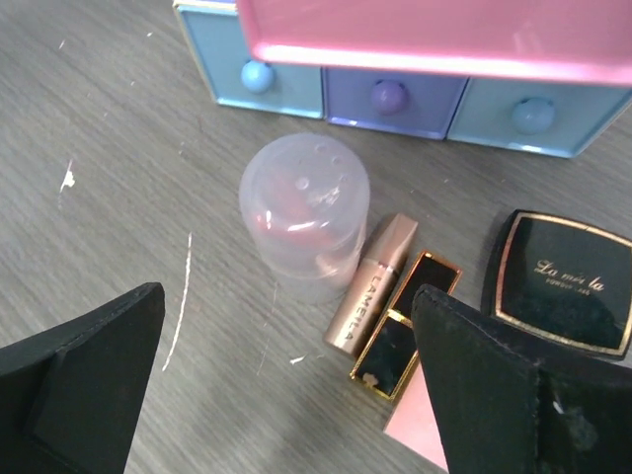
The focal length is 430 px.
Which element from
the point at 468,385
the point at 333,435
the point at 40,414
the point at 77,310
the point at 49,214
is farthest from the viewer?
the point at 49,214

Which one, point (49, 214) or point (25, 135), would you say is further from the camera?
point (25, 135)

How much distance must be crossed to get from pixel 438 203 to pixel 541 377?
0.19m

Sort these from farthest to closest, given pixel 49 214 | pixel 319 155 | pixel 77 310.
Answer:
pixel 49 214
pixel 77 310
pixel 319 155

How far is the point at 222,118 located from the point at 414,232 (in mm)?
147

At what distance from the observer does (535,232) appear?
22.5 cm

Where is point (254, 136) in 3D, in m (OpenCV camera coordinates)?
(-0.040, -0.065, 0.277)

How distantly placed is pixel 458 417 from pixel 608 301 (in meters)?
0.14

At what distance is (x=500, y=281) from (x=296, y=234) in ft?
0.40

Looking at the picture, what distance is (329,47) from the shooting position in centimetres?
9.0

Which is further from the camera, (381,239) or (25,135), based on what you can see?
(25,135)

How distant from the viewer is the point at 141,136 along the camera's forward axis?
282 millimetres

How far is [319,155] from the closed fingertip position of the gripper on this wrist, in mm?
52

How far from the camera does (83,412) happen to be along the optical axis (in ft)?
0.30

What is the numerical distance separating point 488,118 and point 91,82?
0.27 metres

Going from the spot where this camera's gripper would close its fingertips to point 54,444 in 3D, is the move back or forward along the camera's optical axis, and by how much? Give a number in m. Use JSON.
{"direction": "back", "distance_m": 0.069}

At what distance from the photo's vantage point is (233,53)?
0.24m

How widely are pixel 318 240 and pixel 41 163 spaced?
9.03 inches

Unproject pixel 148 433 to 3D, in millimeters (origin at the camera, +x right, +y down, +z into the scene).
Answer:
(-87, 102, 215)

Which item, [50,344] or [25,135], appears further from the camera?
[25,135]

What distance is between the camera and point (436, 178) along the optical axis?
259 millimetres

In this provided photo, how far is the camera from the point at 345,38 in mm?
87

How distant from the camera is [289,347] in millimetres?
228

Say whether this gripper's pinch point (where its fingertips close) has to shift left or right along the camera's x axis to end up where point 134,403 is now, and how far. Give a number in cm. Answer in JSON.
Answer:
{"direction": "left", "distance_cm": 4.2}

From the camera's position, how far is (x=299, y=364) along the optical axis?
225mm

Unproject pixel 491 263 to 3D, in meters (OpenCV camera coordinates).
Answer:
(0.093, 0.014, 0.232)

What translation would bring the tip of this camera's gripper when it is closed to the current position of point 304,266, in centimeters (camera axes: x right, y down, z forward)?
(0.6, -0.8, 2.1)
